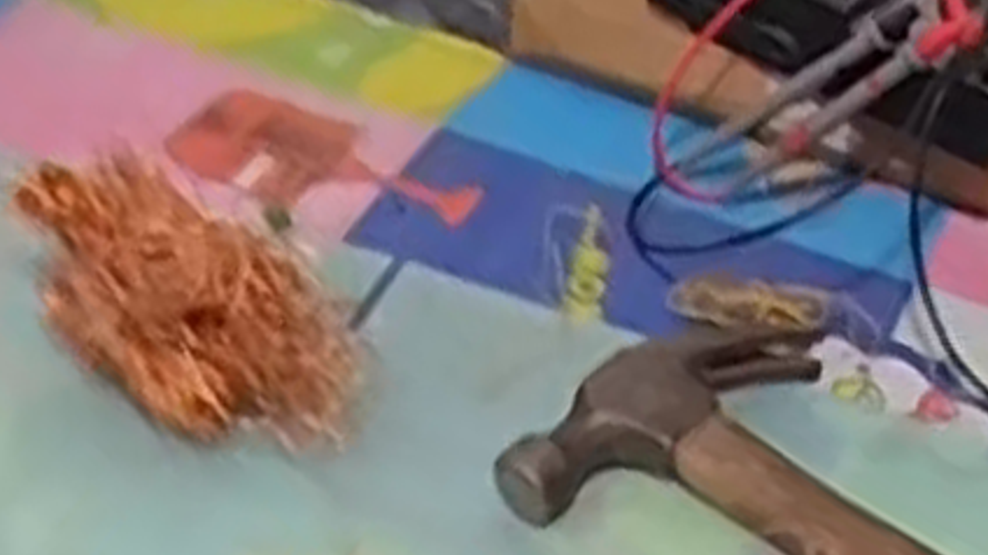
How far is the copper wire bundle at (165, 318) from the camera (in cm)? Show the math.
Edges: (20, 175), (345, 431)
Physical span ~ 15.1 cm
Apparent span = sqrt((345 - 20)**2 + (431 - 175)**2) = 414 px
Focal length ~ 1800 px
Depth = focal length * physical span / apparent span = 1800 * 15.1 / 414 = 65.7 cm
